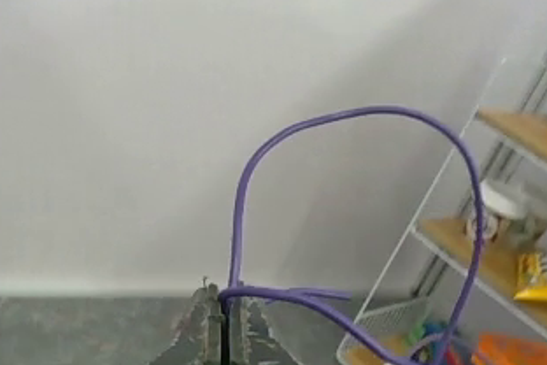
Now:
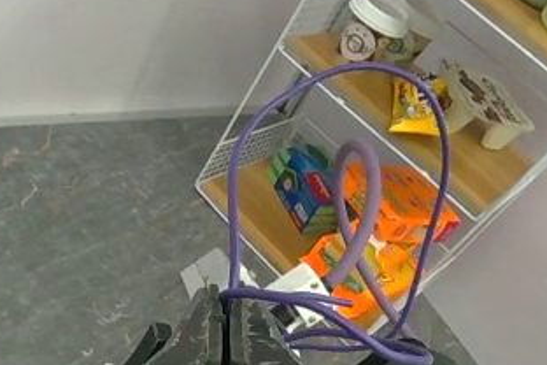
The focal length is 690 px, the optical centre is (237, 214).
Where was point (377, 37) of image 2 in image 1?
[499, 219]
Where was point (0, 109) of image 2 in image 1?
[171, 282]
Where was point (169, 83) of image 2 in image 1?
[312, 265]
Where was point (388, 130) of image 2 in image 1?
[514, 299]
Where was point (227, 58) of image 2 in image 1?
[364, 245]
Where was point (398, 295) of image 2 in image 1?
out of view
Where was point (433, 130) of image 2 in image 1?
out of view
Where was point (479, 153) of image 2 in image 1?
out of view
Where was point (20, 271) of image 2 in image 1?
out of view
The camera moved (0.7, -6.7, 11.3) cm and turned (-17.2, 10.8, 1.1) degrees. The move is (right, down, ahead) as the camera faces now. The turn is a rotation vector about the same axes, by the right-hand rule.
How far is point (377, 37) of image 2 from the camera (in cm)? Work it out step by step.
Same point in image 1: (499, 219)
Lens distortion: small
Corrected for the turn = (499, 219) rotated by (17.2, -10.8, -1.1) degrees = (364, 7)
Disparity in y = 7 − 37 = -30 px
Pixels from centre = 7 − 214 = -207 px
Depth = (focal length × move down − pixels from centre × move ahead) / disparity = (690 × (-6.7) − (-207) × 11.3) / (-30) = (-4623 − (-2339.1)) / (-30) = -2283.9 / (-30) = 76.1 cm
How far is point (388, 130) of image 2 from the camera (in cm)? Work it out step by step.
Same point in image 1: (514, 299)
Lens distortion: small
Corrected for the turn = (514, 299) rotated by (17.2, -10.8, -1.1) degrees = (373, 87)
Disparity in y = 87 − 130 = -43 px
Pixels from centre = 87 − 214 = -127 px
Depth = (focal length × move down − pixels from centre × move ahead) / disparity = (690 × (-6.7) − (-127) × 11.3) / (-43) = (-4623 − (-1435.1)) / (-43) = -3187.9 / (-43) = 74.1 cm
